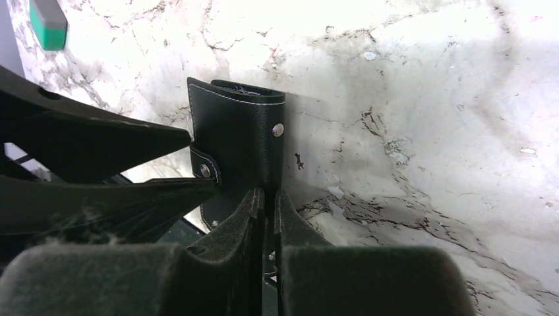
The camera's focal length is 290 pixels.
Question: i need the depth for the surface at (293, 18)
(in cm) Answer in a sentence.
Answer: The depth at the surface at (293, 18) is 13.8 cm.

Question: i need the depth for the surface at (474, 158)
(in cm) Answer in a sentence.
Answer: The depth at the surface at (474, 158) is 10.5 cm.

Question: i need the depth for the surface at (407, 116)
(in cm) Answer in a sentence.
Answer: The depth at the surface at (407, 116) is 11.6 cm.

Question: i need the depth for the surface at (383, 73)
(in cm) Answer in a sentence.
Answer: The depth at the surface at (383, 73) is 11.8 cm.

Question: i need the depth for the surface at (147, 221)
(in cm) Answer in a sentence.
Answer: The depth at the surface at (147, 221) is 14.7 cm.

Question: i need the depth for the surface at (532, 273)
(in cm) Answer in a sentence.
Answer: The depth at the surface at (532, 273) is 10.3 cm.

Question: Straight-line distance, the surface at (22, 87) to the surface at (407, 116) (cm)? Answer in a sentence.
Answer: A straight line from the surface at (22, 87) to the surface at (407, 116) would be 16.7 cm long.

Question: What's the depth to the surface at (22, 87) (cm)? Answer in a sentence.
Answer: The depth at the surface at (22, 87) is 12.5 cm.

